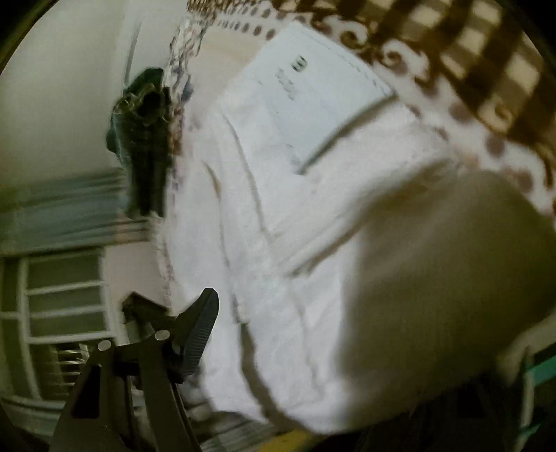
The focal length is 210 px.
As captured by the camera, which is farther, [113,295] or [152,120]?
[113,295]

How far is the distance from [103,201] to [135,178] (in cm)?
173.3

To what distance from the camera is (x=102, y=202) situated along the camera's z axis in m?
1.550

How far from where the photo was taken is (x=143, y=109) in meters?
0.364

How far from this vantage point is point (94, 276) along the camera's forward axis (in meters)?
1.350

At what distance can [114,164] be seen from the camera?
5.493ft

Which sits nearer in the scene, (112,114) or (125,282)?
(112,114)

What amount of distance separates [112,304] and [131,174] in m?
1.505

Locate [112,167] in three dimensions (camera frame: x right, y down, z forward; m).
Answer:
(-1.740, -0.715, 1.689)

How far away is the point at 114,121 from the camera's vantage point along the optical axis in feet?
1.080

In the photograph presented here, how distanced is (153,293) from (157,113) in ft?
5.037

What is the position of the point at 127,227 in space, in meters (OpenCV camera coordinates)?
(-1.321, -0.071, 1.560)

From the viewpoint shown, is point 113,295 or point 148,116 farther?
point 113,295

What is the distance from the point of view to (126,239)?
59.87 inches

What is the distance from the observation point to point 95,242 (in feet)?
4.500

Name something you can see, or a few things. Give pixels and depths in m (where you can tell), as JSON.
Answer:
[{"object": "pants", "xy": [278, 208]}, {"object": "white pocket label", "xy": [312, 87]}, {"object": "dark green garment", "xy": [146, 138], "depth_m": 0.397}]

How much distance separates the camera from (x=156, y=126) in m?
0.395

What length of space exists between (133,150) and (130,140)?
2.6 centimetres
